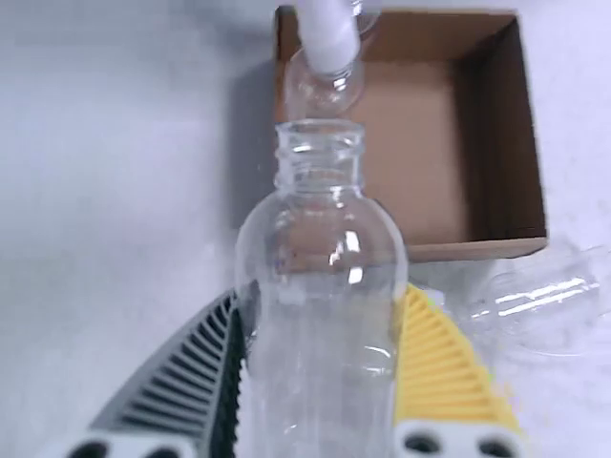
What's the range from the camera to the surface at column 407, row 166, in cm? Answer: 29.7
What's the distance from my viewpoint to the surface at column 6, row 339, in cm? Answer: 26.2
Now find how far the surface at column 6, row 339 is from the surface at column 407, row 166. [cm] Answer: 27.7
Camera distance of the surface at column 452, row 75, in cm? Answer: 31.4
Which sits further from the lens, the surface at column 558, row 160 or the surface at column 50, row 328? Answer: surface at column 558, row 160
Is the surface at column 146, row 129 more distant from the camera than 60 cm? Answer: No
i need the depth for the surface at column 98, row 211
[cm] Answer: 28.2
Work out how far the surface at column 50, row 328 is from the surface at column 146, row 129. [cm] Answer: 14.1
